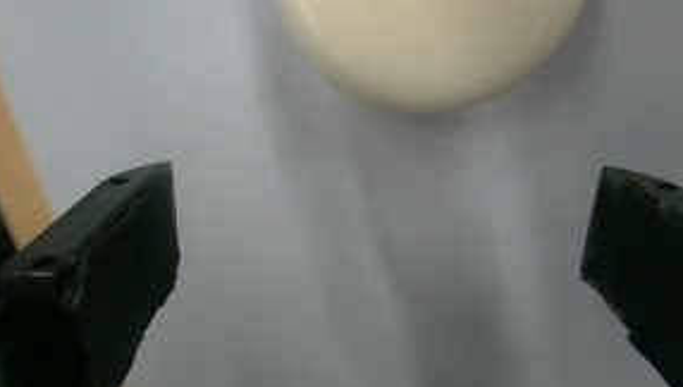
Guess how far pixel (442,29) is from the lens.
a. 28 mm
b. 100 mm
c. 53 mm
b
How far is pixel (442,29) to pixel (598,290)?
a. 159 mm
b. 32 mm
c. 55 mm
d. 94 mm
c
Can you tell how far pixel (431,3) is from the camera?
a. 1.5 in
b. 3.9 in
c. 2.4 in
b
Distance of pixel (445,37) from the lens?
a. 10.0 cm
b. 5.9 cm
a
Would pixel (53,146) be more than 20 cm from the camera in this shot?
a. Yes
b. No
b
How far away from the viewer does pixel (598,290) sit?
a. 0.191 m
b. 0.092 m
b
